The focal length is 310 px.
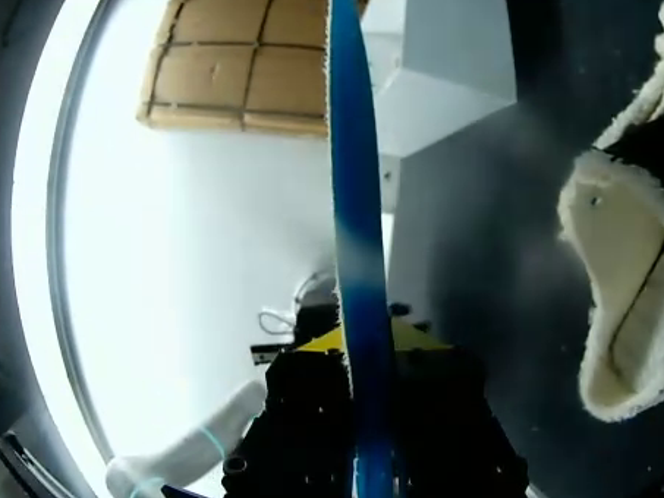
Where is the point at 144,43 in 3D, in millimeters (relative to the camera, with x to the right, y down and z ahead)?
(-1135, -1090, 1238)

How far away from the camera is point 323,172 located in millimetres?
1415

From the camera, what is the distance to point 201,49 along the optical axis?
3.948 ft

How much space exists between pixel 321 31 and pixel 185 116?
0.765m

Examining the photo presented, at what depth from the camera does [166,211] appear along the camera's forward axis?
4.599ft

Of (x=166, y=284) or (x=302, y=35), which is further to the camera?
(x=166, y=284)

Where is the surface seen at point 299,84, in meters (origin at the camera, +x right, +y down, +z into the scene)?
(-0.166, -0.731, 1.257)

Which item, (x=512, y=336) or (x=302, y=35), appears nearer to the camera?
(x=512, y=336)

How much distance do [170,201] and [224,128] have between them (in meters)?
0.451

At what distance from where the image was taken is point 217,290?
1.482m

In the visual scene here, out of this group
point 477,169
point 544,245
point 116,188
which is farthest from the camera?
point 116,188

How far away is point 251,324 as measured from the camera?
5.004ft

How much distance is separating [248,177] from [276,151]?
180 mm

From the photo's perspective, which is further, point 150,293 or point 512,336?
point 150,293

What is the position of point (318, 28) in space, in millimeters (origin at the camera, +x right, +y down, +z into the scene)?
(-101, -1040, 1216)

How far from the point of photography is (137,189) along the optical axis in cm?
137.2

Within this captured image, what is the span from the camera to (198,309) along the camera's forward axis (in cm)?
148.5

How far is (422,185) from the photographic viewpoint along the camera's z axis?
53.3 cm

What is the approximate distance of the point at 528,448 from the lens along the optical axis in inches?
8.29

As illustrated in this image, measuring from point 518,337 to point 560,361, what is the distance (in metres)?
0.063

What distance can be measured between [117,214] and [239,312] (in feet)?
2.779

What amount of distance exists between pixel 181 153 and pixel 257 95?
476 millimetres

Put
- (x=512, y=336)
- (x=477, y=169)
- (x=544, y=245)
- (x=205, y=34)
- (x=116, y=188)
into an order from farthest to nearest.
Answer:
1. (x=116, y=188)
2. (x=205, y=34)
3. (x=477, y=169)
4. (x=512, y=336)
5. (x=544, y=245)
